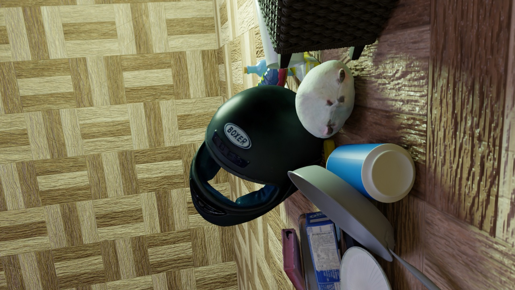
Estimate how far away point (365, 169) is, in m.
0.512
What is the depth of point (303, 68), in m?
0.840
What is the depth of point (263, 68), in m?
0.939
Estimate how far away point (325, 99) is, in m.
0.626
